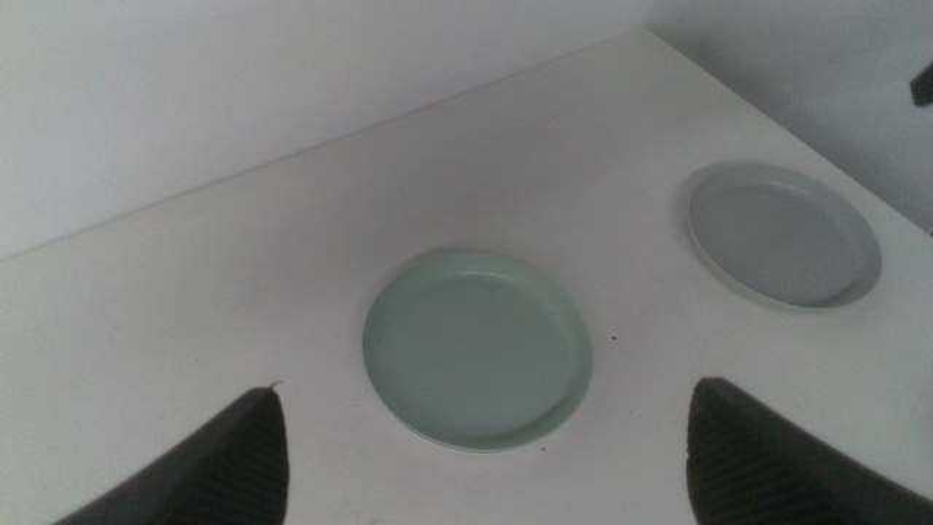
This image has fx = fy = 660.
Of the light grey bowl near column 783, row 235 and the pale mint green bowl near column 477, row 347, the one with the larger depth is the light grey bowl.
The real-world width of the pale mint green bowl near column 477, row 347 is close to eighteen centimetres.
